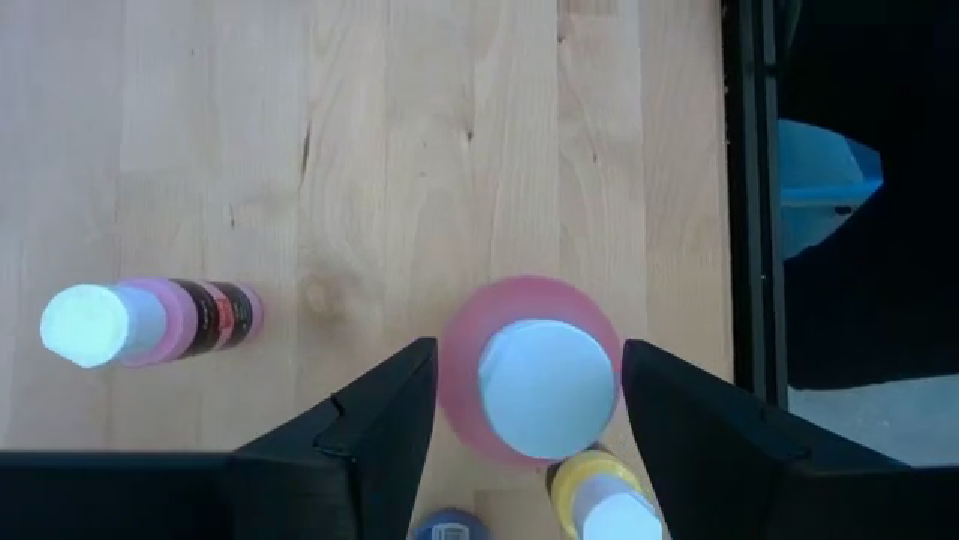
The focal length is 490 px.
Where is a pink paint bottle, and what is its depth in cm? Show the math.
Position in the image: (144, 321)
Edge pixels: (152, 278), (152, 363)
Size in the image = 363 - 278 = 85 px
Real size ≈ 3.1 cm
Depth = focal length * real size / size in the image = 490 * 3.1 / 85 = 17.9 cm
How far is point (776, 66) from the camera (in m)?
0.272
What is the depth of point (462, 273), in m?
0.260
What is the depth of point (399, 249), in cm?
25.9
